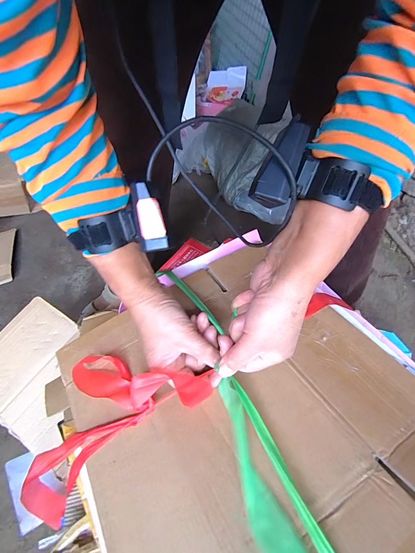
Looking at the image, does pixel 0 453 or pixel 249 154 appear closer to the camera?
pixel 0 453

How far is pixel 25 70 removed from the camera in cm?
19.9

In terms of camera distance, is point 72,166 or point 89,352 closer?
point 72,166

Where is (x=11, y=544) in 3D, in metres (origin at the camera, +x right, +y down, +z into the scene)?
(-0.334, 0.459, 0.465)

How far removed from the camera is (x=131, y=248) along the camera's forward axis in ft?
0.942

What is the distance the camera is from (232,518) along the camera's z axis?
231mm

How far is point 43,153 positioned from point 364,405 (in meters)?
0.387

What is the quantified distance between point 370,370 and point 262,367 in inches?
5.28

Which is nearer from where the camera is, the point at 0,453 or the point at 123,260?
the point at 123,260

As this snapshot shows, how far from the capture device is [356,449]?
24.9 cm

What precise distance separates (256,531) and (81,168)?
0.347 meters

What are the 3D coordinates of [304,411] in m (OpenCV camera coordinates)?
(0.099, 0.138, 0.278)

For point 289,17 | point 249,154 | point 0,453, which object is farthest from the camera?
point 249,154

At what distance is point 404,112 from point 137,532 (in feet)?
1.323

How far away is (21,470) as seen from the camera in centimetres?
42.0

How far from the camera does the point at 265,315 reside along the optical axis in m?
0.234

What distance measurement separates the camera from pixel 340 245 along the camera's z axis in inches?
8.91

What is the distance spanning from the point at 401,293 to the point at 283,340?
708 millimetres

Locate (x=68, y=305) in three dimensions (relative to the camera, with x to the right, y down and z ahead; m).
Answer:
(-0.391, 0.081, 0.766)

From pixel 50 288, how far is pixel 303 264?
79.3 centimetres

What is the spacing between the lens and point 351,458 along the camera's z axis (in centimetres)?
24.5

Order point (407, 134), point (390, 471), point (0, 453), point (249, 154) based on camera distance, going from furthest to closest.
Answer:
point (249, 154) → point (0, 453) → point (390, 471) → point (407, 134)

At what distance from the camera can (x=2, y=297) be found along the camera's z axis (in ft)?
2.551
